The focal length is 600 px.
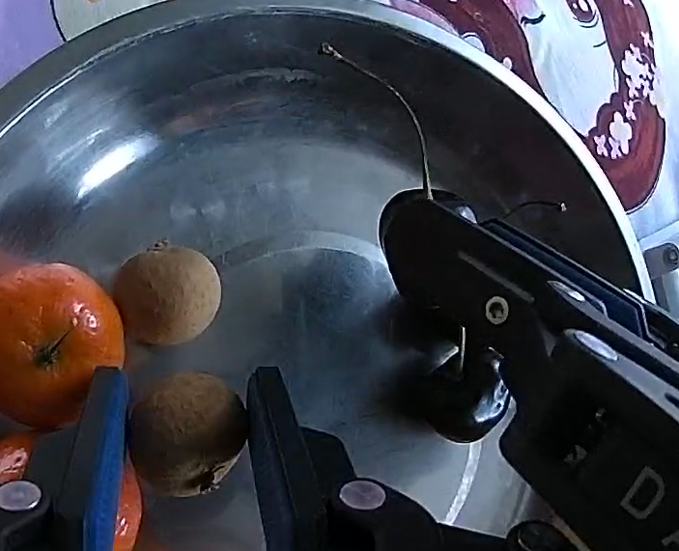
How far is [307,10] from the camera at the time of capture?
148 mm

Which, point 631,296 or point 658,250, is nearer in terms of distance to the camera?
point 631,296

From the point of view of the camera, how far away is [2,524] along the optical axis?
64 millimetres

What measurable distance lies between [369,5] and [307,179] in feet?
0.18

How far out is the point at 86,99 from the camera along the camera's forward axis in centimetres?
12.7

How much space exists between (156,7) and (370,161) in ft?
0.27

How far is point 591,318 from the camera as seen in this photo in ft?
0.28

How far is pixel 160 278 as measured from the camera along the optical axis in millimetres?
133

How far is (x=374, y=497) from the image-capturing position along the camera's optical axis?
8.2 centimetres

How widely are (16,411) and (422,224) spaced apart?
0.323ft

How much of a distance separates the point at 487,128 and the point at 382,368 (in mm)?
82

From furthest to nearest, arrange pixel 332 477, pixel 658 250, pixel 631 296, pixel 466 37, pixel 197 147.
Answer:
pixel 658 250 > pixel 466 37 > pixel 197 147 > pixel 631 296 > pixel 332 477

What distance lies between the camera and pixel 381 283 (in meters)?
0.18

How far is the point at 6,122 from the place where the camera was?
0.368 feet

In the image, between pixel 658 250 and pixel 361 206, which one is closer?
pixel 361 206

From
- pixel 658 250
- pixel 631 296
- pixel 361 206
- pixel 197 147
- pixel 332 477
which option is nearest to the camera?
pixel 332 477

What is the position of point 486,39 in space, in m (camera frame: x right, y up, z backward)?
(0.061, 0.088, -0.212)

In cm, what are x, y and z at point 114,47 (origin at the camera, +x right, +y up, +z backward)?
(-5.1, 5.4, -12.5)

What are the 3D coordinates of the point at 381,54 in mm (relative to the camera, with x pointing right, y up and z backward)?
(14, 64, -166)

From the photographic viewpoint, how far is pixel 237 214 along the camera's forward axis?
16.5cm

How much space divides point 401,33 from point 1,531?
0.512 feet

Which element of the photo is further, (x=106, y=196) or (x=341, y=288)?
(x=341, y=288)

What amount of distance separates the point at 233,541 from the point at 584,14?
26.0 centimetres
